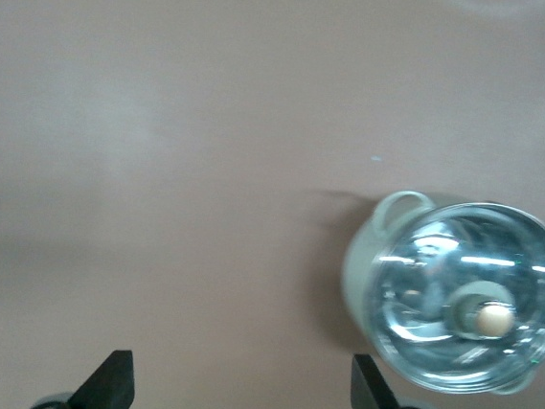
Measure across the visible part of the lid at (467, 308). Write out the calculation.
Real size ~ 23.7 cm
Edge pixels: (467, 204), (467, 392)
Apparent size = 392 - 204 = 188 px
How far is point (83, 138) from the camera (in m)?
0.546
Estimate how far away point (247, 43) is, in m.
0.523
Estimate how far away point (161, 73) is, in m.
0.530
